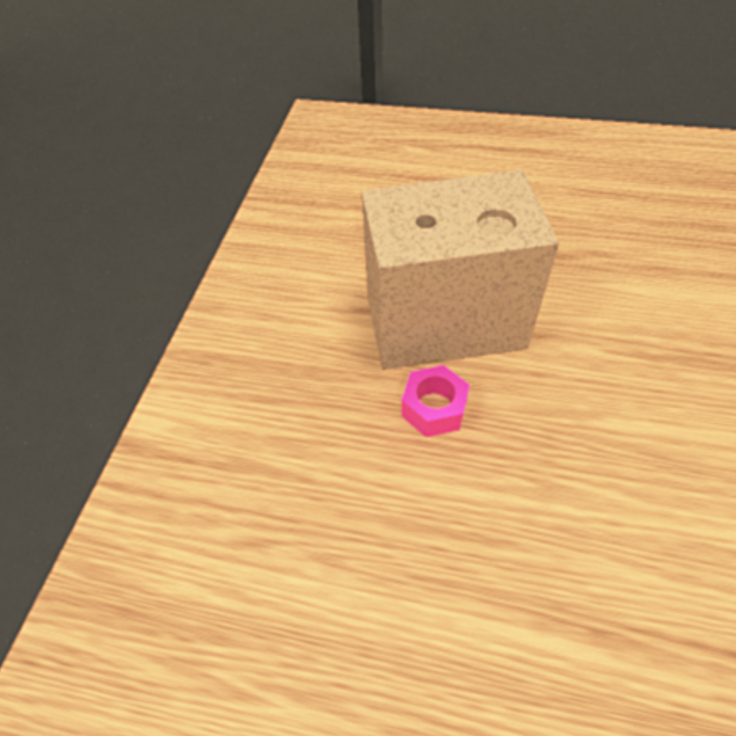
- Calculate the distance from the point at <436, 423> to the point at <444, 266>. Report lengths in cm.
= 8
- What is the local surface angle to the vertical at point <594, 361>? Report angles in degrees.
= 90
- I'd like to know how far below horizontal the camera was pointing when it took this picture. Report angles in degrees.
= 53
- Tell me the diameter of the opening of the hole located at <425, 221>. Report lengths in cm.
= 1
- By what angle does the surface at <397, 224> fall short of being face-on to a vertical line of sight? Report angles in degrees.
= 0
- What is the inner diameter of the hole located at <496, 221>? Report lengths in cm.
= 2
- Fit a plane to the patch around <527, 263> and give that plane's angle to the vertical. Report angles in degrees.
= 0
